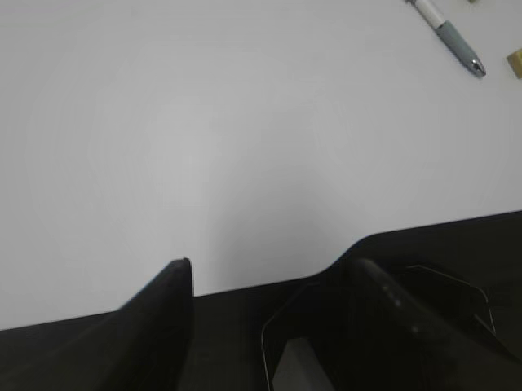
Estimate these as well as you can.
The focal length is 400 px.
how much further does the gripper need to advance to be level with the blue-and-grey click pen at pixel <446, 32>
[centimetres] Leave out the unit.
25.6

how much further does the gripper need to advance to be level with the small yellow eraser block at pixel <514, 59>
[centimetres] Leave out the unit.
25.1

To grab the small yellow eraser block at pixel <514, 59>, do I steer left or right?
right

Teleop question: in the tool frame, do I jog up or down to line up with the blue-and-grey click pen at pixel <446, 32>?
up

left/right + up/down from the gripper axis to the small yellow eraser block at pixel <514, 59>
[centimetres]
right 20.6 and up 4.7

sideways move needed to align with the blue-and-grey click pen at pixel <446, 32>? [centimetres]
right 14.9

